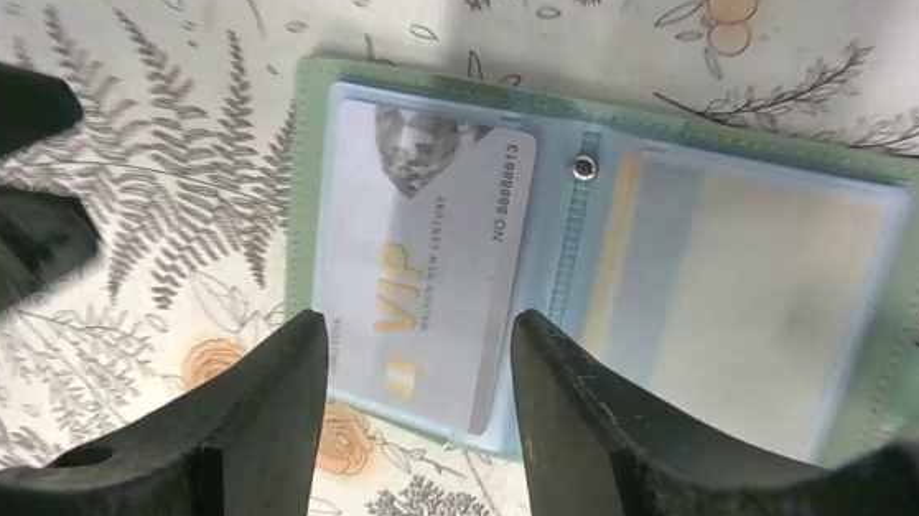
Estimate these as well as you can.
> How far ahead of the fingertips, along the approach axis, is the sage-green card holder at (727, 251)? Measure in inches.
1.0
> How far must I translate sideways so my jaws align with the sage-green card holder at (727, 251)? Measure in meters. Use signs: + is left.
-0.073
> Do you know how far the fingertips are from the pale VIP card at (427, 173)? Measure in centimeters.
4.9
